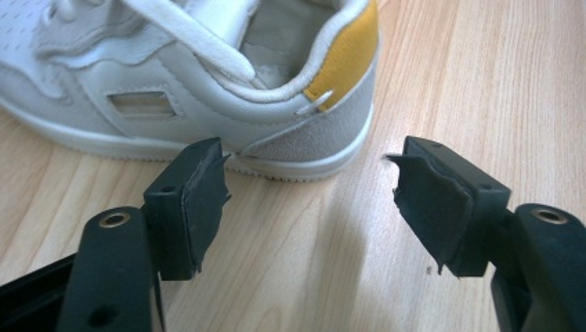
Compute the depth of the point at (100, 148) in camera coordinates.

~12.3 cm

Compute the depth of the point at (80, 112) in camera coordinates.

~10.1 cm

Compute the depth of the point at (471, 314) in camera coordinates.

~12.0 cm

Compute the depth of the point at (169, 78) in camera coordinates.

~10.1 cm

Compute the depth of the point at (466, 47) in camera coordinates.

~17.7 cm

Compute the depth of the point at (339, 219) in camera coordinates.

~12.9 cm

